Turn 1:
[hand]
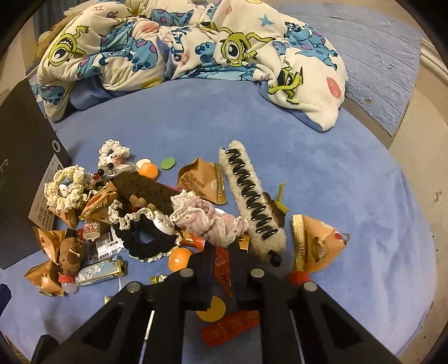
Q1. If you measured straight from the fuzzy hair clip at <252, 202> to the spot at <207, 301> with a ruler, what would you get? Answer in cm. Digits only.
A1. 10.5

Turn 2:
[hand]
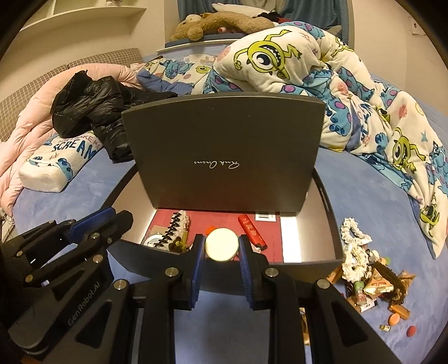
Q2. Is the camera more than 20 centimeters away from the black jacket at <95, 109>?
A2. yep

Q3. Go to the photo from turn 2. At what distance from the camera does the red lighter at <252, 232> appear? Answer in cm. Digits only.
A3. 29.3

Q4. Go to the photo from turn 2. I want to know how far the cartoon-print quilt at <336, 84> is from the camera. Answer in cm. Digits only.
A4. 46.0

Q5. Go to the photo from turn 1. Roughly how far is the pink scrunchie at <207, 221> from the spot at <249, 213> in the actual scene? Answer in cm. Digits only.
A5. 4.7

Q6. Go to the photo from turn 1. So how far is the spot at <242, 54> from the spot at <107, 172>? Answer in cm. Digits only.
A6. 56.1

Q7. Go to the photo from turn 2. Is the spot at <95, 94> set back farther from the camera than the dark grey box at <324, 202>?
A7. yep

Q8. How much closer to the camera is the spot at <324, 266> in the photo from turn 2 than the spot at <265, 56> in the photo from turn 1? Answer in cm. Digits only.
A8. 22.0

